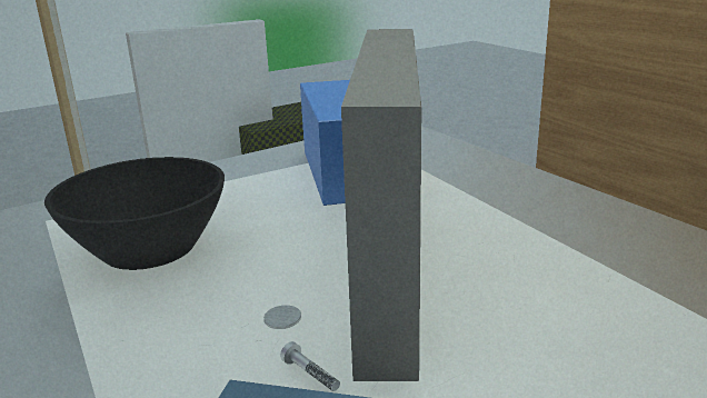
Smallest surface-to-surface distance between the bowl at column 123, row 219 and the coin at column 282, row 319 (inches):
3
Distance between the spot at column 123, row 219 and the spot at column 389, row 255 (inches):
11
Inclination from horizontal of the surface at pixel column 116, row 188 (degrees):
63
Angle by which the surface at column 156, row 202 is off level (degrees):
58
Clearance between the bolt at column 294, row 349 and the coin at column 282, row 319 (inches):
1
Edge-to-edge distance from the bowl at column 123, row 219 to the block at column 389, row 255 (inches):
4
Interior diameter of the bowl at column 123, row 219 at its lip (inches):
4
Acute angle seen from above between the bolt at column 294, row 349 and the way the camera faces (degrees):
41
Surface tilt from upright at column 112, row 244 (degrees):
28
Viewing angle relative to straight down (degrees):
66
